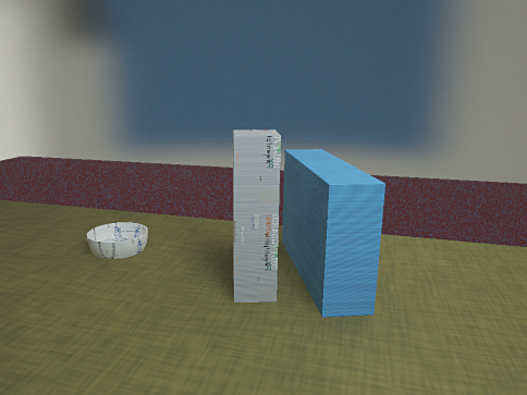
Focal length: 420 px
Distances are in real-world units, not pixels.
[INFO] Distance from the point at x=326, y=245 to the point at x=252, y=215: 9 cm
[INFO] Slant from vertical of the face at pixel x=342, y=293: 0 degrees
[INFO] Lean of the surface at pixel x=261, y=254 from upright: 0 degrees
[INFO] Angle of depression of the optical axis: 15 degrees
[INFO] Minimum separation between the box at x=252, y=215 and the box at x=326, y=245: 4 cm
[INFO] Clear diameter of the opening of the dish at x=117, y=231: 9 cm
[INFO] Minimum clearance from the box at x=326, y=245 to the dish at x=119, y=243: 21 cm
